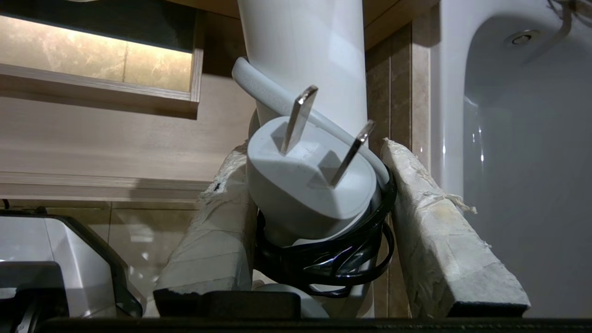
Input: What depth would a depth sensor at the camera report for the point at (92, 220)?
A) 32.4 inches B) 17.5 inches
Output: A
Input: From this vantage point, how far off is the point at (510, 122)?
A) 40.8 inches B) 22.7 inches
Output: A
Input: How far is the point at (17, 222) located from the point at (101, 130)?
A) 35.4 inches B) 17.9 inches C) 9.1 inches
Output: C
Input: Which object lies further away from the lens, the point at (477, 101) or the point at (68, 246)?
A) the point at (68, 246) B) the point at (477, 101)
Output: B
